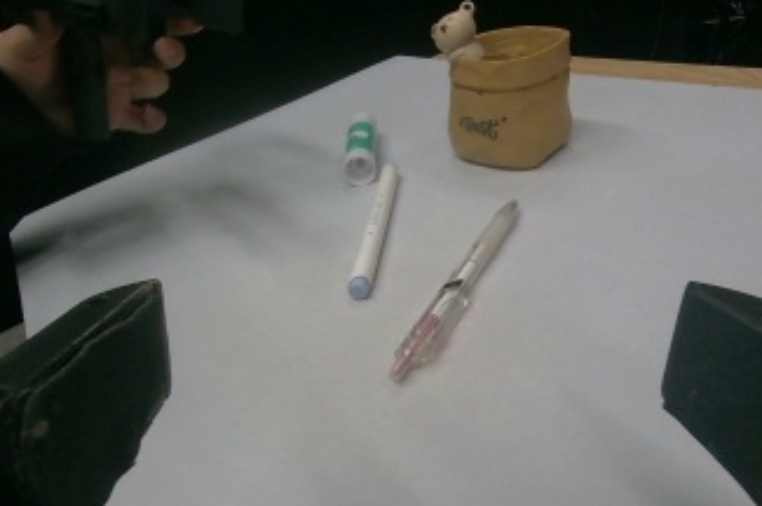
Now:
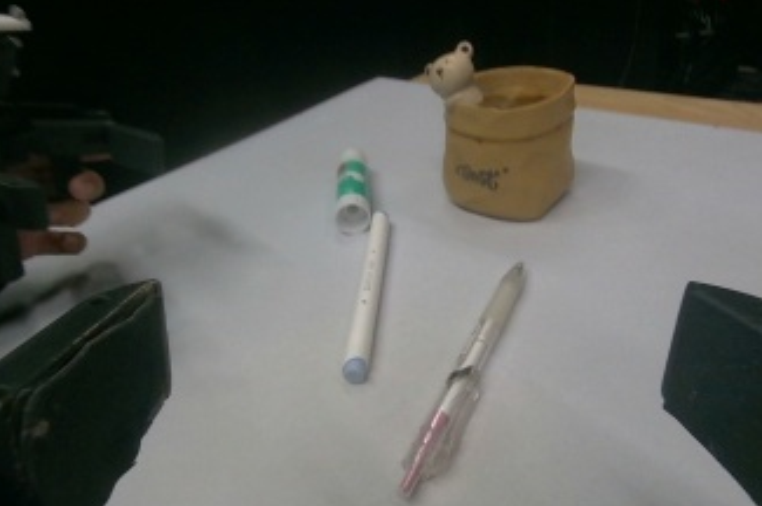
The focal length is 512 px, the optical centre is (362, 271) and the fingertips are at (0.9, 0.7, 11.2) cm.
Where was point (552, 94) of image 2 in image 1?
[548, 47]
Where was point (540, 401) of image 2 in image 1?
[526, 317]
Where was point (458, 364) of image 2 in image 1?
[451, 278]
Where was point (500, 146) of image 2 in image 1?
[499, 96]
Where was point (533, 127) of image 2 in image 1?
[529, 77]
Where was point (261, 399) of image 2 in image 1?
[274, 313]
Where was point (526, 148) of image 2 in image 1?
[523, 97]
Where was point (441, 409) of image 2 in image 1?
[432, 312]
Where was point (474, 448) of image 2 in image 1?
[461, 346]
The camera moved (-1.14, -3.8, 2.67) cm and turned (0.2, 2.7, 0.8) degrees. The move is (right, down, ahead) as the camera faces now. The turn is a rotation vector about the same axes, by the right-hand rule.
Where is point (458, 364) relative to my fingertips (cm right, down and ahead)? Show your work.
Match in image 1: (451, 278)
Lens distortion: small
Corrected for the turn = (451, 278) rotated by (-0.2, -2.7, -0.8) degrees = (426, 279)
Shift in y = 279 - 364 = -85 px
Pixels from centre = 279 - 271 = 8 px
Depth = (focal length * move down - pixels from centre * move ahead) / shift = (512 * (-3.8) - 8 * 2.67) / (-85) = (-1945.6 - 21.36) / (-85) = -1966.96 / (-85) = 23.1 cm
Right of the camera = (x - centre x) * depth / focal length = (458 - 362) * 23.1 / 512 = 4.3 cm
Down from the camera = (y - centre y) * depth / focal length = (364 - 271) * 23.1 / 512 = 4.2 cm
Offset = (right, down, depth) - fingertips = (4.3, 4.2, 23.1) - (0.9, 0.7, 11.2) = (3.4, 3.5, 11.9) cm
If I closed now, would that point be between the fingertips? no
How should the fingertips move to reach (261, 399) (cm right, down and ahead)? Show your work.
Match in image 1: (274, 313)
Lens distortion: small
Corrected for the turn = (274, 313) rotated by (-0.2, -2.7, -0.8) degrees = (250, 317)
Shift in y = 317 - 399 = -82 px
Pixels from centre = 317 - 271 = 46 px
Depth = (focal length * move down - pixels from centre * move ahead) / shift = (512 * (-3.8) - 46 * 2.67) / (-82) = (-1945.6 - 122.82) / (-82) = -2068.42 / (-82) = 25.2 cm
Right of the camera = (x - centre x) * depth / focal length = (261 - 362) * 25.2 / 512 = -5.0 cm
Down from the camera = (y - centre y) * depth / focal length = (399 - 271) * 25.2 / 512 = 6.3 cm
Offset = (right, down, depth) - fingertips = (-5.0, 6.3, 25.2) - (0.9, 0.7, 11.2) = (-5.9, 5.6, 14.0) cm
If I closed now, would that point be between the fingertips? no
